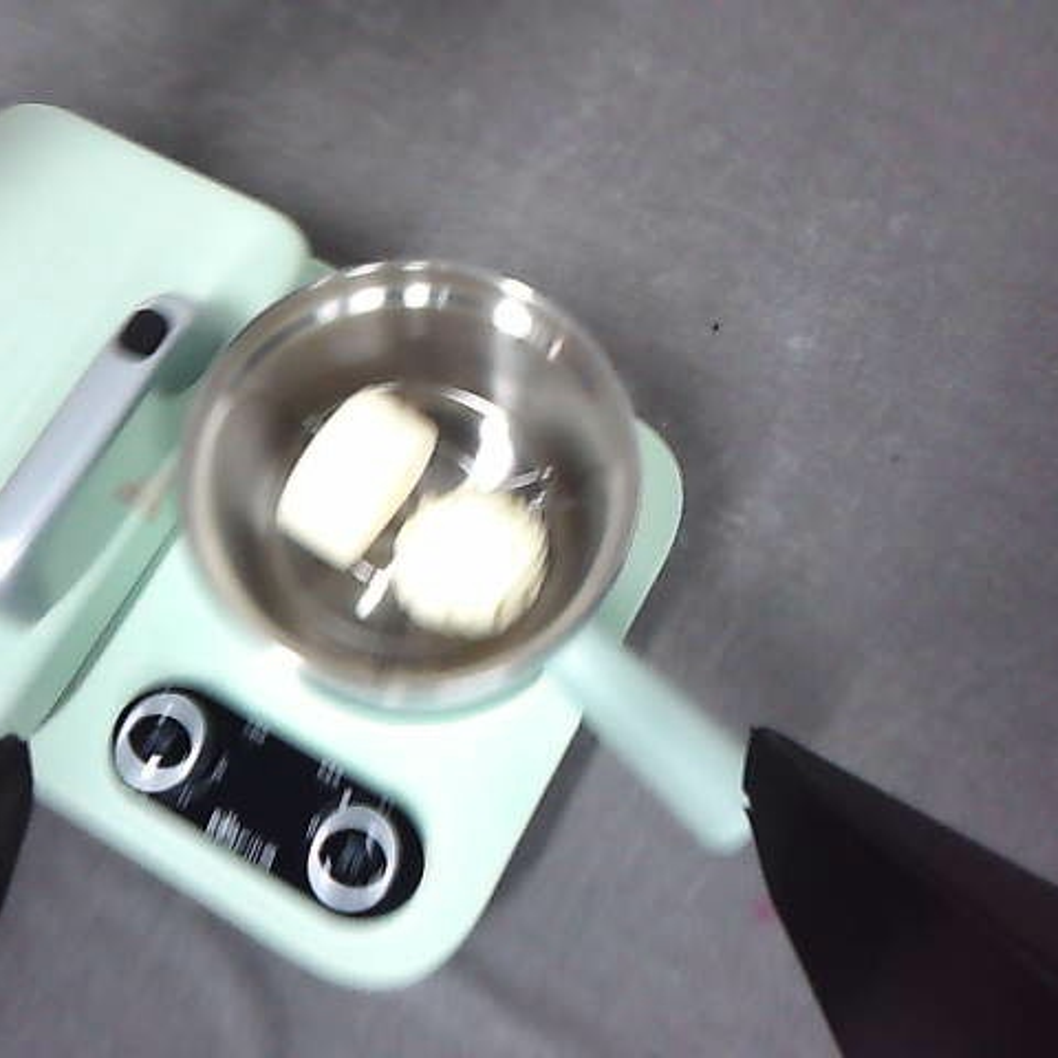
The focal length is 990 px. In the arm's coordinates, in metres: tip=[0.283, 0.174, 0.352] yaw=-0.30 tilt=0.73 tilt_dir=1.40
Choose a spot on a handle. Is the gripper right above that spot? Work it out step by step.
Handle: pixel (666, 739)
Spot straight below the gripper: (462, 851)
Offset right in the picture ≈ 0.068 m
Offset up in the picture ≈ 0.033 m
Picture right, in the arm's axes = (cos(yaw), sin(yaw)) = (cos(-0.30), sin(-0.30)) = (0.955, -0.296)
Picture up, in the arm's axes = (-sin(yaw), cos(yaw)) = (0.296, 0.955)
Move = offset right × picture right + offset up × picture up = 0.068 × (0.955, -0.296) + 0.033 × (0.296, 0.955) = (0.075, 0.011) m
New position = tip + move = (0.283, 0.174) + (0.075, 0.011) = (0.358, 0.185) m
Distance to move = √(0.075² + 0.011²) = 0.076 m
Lined up (within 0.02 m)? 0.076 ≥ 0.02, so no
